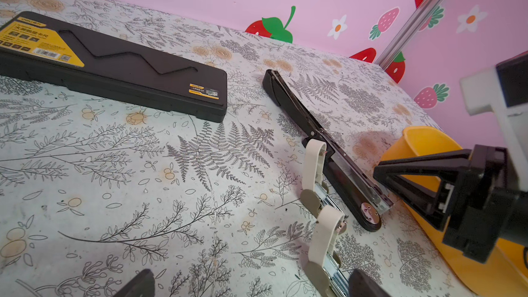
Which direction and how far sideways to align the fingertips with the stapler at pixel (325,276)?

right 70 mm

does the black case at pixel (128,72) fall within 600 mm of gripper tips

yes

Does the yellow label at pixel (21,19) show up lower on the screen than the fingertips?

no

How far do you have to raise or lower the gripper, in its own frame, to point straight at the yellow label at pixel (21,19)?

up 120 mm

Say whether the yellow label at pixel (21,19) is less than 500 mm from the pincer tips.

yes

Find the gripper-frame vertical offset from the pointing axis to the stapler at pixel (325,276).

down 87 mm

